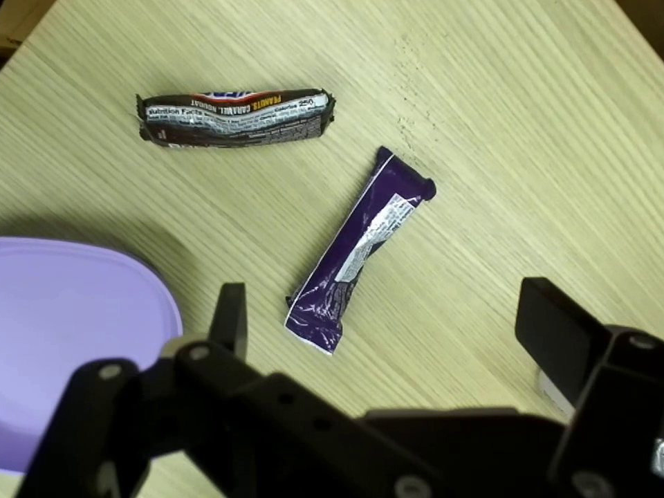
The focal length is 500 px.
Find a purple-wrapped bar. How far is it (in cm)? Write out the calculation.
Location: (398, 189)
Endpoints: (299, 338), (409, 167)
Size in the image = √((409 − 299)² + (338 − 167)²) = 203 px
Actual size ≈ 14.2 cm
Depth = focal length × actual size ÷ size in the image = 500 × 14.2 ÷ 203 = 35.0 cm
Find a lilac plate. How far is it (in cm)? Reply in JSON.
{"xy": [32, 306], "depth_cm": 37.0}
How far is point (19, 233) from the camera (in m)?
0.357
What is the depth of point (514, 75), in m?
0.336
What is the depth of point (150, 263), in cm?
36.5
